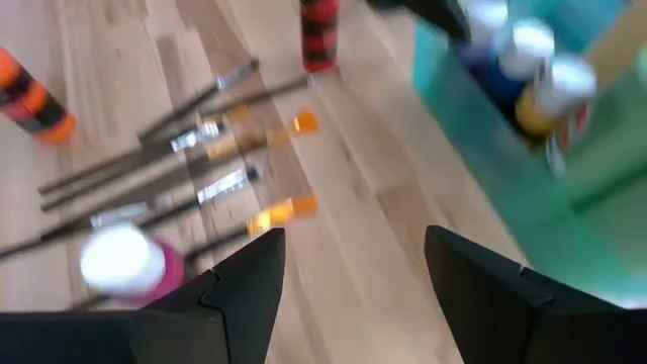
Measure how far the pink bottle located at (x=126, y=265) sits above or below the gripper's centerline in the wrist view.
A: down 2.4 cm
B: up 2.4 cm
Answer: A
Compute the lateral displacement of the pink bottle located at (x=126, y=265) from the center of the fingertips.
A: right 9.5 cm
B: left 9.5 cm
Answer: B
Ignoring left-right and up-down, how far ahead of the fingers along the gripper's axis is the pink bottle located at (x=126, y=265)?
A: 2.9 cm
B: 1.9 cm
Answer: B
